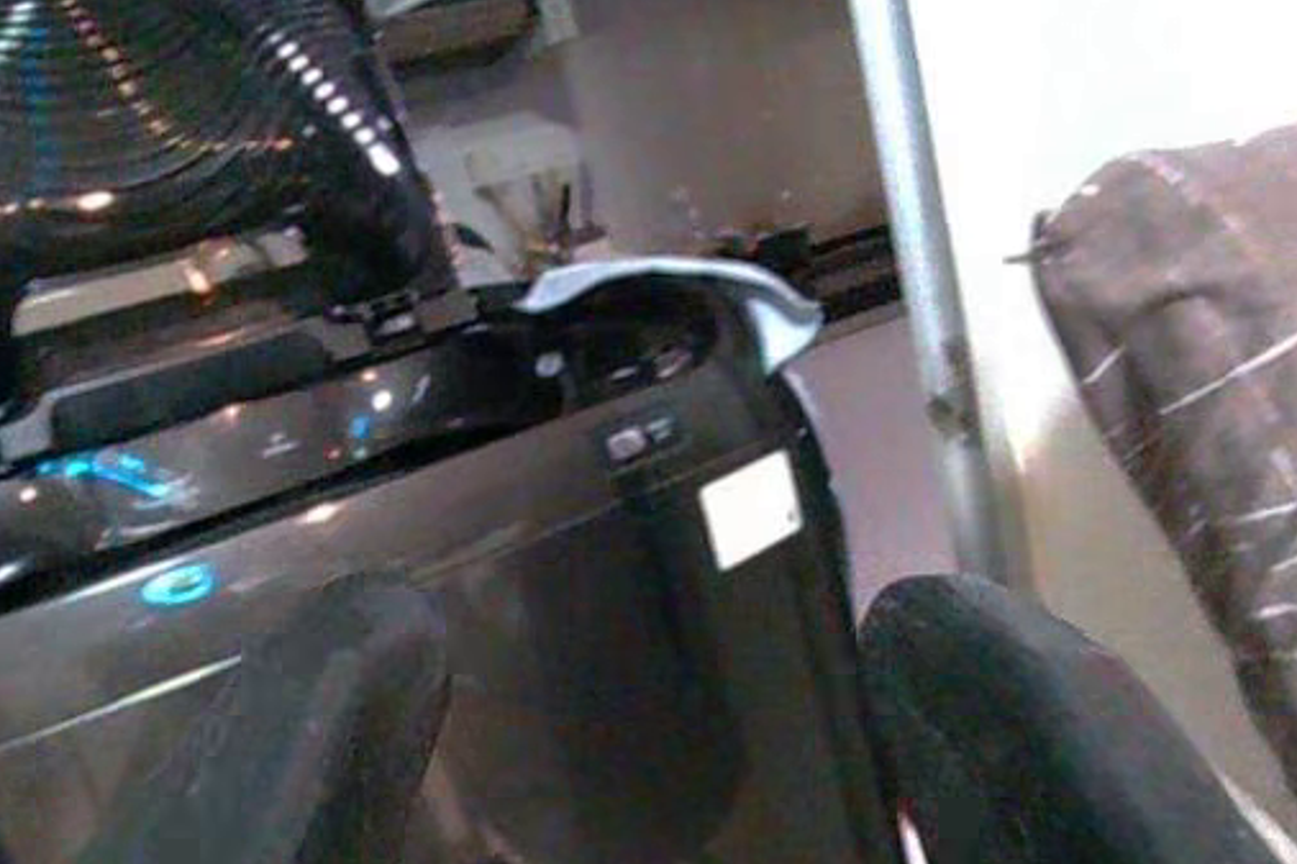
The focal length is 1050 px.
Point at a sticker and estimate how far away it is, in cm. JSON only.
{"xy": [754, 511], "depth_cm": 50.3}
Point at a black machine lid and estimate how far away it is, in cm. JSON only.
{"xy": [1, 101], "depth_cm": 65.6}
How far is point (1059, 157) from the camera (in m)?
0.455
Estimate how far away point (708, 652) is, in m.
0.495
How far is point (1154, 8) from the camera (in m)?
0.401
